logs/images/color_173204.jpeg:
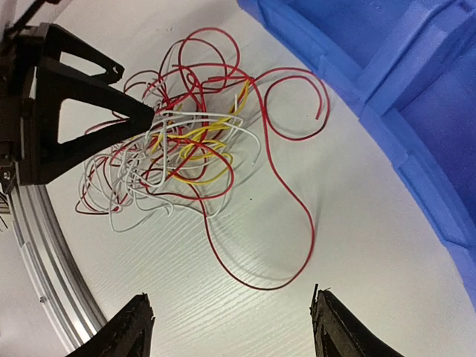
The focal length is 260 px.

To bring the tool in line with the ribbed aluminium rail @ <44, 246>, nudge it left.
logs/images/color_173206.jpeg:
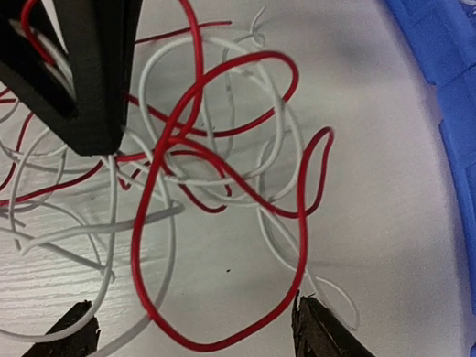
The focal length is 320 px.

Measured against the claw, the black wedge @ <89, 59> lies left.
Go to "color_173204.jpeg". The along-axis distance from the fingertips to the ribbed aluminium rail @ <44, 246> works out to 140mm.
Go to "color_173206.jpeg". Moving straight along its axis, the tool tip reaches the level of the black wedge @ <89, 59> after 6mm.
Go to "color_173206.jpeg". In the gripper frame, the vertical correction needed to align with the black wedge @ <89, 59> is 80mm up.
